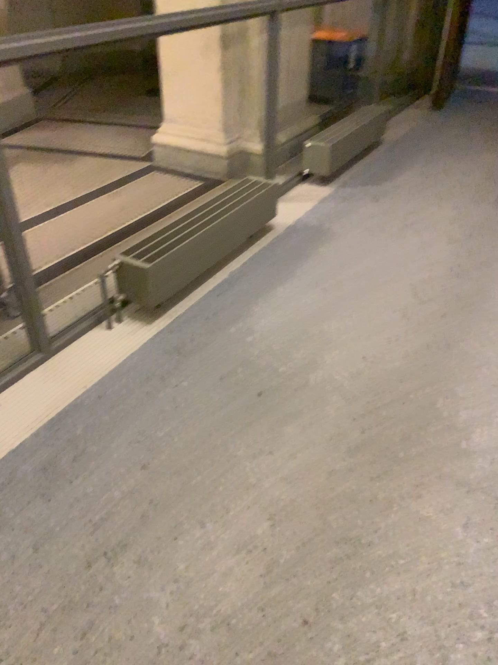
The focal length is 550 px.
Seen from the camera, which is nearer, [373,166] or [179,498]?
[179,498]

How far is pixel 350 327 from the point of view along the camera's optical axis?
2.42m

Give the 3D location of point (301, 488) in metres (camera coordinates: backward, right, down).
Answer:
(-1.72, 0.17, 0.51)

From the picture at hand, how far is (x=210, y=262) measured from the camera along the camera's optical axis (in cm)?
269

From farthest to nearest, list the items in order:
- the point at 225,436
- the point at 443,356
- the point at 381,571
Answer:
1. the point at 443,356
2. the point at 225,436
3. the point at 381,571

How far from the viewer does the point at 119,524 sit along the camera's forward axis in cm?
161

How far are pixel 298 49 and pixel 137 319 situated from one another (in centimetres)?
256

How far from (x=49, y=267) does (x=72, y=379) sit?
95 centimetres

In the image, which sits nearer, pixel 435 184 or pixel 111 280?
pixel 111 280

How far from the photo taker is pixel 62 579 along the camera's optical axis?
147cm

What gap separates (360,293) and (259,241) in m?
0.71

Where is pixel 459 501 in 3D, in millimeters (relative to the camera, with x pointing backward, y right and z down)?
(-1672, 643, 535)

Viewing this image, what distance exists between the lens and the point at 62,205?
3480 millimetres

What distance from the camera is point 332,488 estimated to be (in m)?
1.72

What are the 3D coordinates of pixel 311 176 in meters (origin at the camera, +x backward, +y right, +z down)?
(-3.81, 0.44, -1.03)

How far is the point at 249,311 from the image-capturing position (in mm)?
2510

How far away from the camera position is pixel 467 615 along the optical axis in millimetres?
1398

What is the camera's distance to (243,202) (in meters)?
2.84

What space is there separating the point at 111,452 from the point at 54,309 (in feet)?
3.08

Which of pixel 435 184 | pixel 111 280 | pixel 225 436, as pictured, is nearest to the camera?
pixel 225 436

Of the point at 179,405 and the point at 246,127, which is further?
the point at 246,127

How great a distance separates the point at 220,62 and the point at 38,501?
10.8ft

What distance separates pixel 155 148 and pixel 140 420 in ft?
9.66
